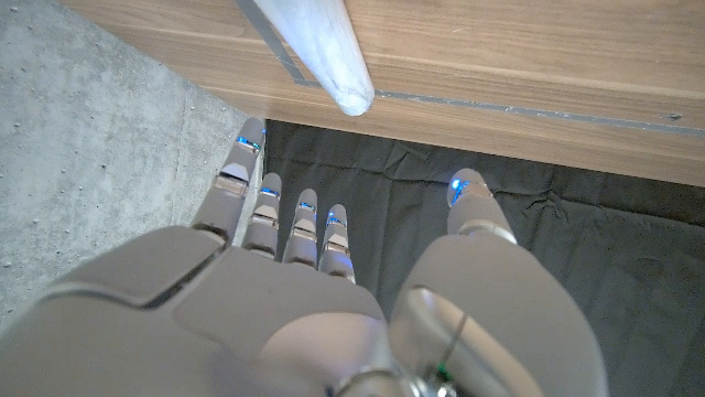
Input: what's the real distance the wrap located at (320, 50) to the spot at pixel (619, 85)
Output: About 26.4 cm, straight-line.
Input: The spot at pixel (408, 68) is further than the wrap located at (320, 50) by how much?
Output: Depth difference is 9.0 cm.
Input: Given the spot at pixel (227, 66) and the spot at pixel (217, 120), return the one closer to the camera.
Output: The spot at pixel (227, 66) is in front.
